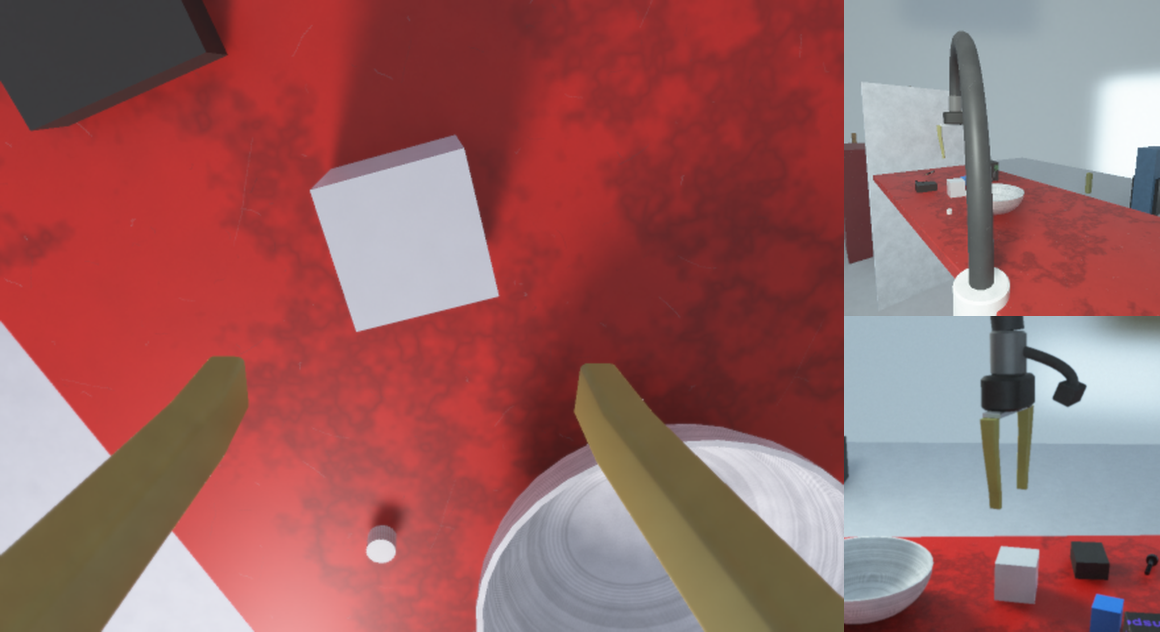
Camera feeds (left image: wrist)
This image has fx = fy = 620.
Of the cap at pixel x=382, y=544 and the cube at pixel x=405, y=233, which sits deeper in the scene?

the cap

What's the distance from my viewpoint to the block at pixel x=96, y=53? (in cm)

~22.8 centimetres

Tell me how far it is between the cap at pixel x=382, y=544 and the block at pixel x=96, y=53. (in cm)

~25.8 centimetres

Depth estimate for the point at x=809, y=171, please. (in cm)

~27.1 centimetres

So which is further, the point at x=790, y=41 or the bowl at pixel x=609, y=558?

the bowl at pixel x=609, y=558

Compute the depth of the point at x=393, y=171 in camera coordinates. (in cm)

~21.6 centimetres

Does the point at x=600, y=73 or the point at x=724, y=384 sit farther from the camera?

the point at x=724, y=384

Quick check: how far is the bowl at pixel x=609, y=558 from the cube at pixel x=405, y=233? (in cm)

~22.9 centimetres

